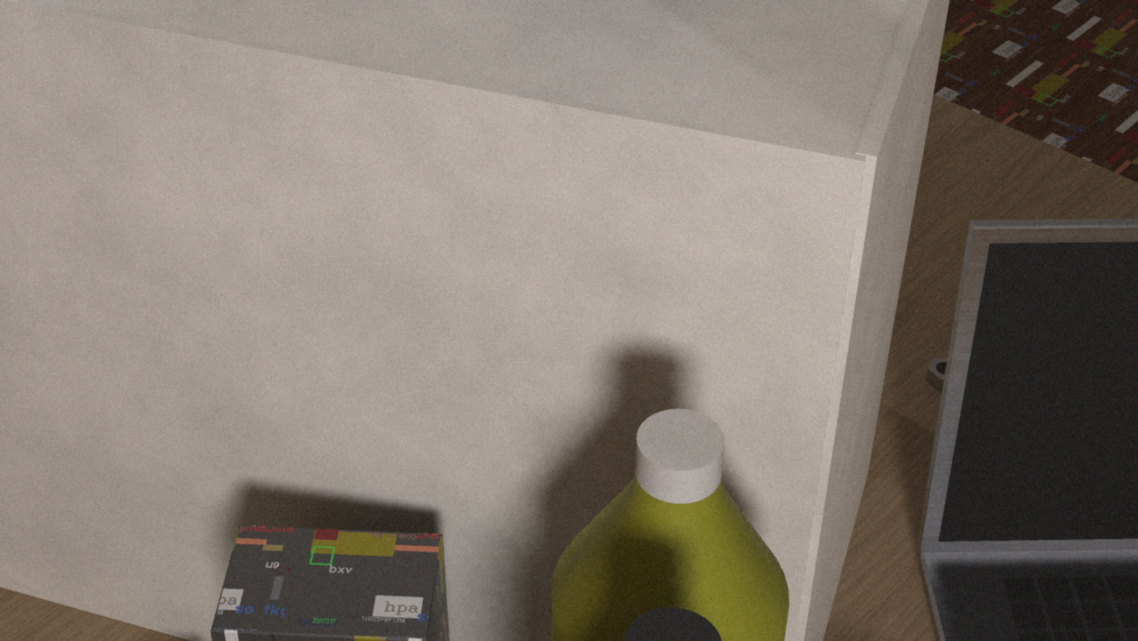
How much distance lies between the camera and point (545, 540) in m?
0.753

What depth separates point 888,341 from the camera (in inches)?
35.68

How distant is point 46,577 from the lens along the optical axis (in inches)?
35.56

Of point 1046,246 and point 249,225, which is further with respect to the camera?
point 1046,246

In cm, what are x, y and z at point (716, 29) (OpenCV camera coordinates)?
(5.6, -11.1, 64.1)

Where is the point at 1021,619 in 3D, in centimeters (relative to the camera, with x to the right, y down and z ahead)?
(24.1, 15.9, 89.5)

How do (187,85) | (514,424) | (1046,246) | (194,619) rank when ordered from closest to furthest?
(187,85), (514,424), (1046,246), (194,619)

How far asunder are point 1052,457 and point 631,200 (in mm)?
380

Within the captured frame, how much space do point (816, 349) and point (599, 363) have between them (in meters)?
0.091

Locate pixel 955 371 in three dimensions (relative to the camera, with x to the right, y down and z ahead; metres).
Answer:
(0.198, 0.026, 0.860)

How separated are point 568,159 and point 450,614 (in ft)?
0.936

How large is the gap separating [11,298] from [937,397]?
56.0 cm

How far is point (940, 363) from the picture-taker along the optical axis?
1055 millimetres

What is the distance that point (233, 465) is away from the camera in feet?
2.596

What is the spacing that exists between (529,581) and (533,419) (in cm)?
10.4

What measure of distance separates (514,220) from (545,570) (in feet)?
0.645

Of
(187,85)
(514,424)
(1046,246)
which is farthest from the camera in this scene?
(1046,246)

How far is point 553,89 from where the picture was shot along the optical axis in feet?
1.996

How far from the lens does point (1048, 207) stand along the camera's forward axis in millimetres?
1197

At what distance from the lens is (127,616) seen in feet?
2.959

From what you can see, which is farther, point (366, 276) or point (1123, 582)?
point (1123, 582)

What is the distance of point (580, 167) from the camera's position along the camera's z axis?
24.25 inches
